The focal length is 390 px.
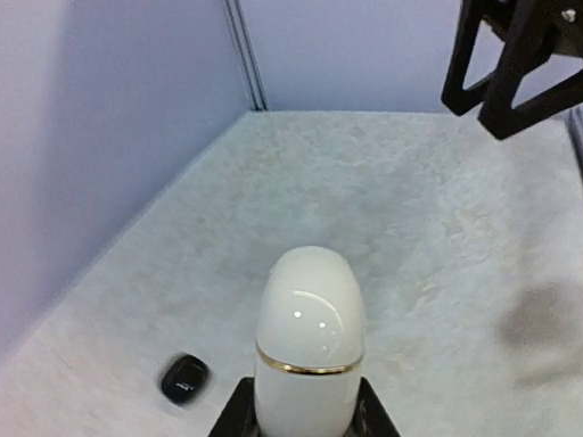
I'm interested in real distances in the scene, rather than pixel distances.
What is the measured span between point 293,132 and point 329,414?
72.0 centimetres

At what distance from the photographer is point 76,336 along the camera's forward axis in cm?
45.0

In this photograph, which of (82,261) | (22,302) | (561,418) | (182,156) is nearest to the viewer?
(561,418)

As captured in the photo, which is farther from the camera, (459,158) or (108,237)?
(108,237)

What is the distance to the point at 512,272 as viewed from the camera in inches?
15.13

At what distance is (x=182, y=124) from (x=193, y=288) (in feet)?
1.294

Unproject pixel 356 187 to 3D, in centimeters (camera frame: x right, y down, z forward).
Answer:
(9.8, -4.7, 57.6)

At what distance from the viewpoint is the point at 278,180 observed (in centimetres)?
63.7

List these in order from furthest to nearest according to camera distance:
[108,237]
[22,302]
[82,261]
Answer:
1. [108,237]
2. [82,261]
3. [22,302]

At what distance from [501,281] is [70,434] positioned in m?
0.504

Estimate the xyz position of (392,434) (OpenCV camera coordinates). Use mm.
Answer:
(20, 44, 69)

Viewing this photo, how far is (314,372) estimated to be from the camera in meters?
0.075

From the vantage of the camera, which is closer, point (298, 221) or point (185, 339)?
point (185, 339)

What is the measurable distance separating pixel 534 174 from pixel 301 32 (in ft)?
1.869

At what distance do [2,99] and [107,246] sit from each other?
29.1 centimetres

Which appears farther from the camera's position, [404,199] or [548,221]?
[404,199]

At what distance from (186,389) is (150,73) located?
55.3cm

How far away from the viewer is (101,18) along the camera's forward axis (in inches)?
20.93

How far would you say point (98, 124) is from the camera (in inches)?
22.55

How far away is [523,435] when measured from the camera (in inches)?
9.89

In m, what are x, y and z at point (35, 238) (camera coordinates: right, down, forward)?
(-0.385, 0.035, 0.499)

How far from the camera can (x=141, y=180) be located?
67.5 cm

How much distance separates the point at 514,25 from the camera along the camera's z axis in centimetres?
13.1
